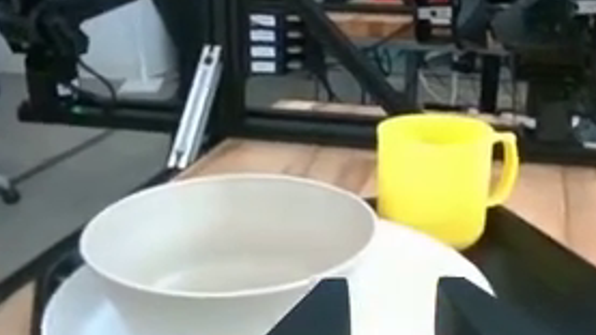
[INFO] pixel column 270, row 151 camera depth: 0.77 meters.
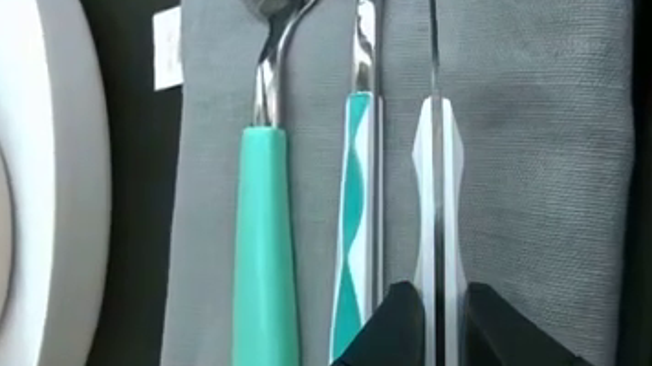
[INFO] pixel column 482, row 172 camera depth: 0.11 meters.
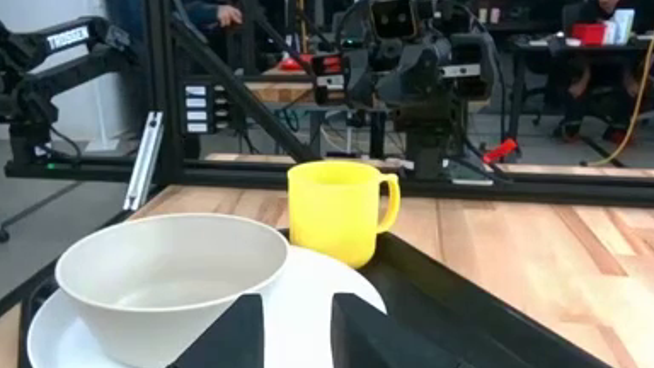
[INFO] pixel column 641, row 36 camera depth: 3.87 meters.
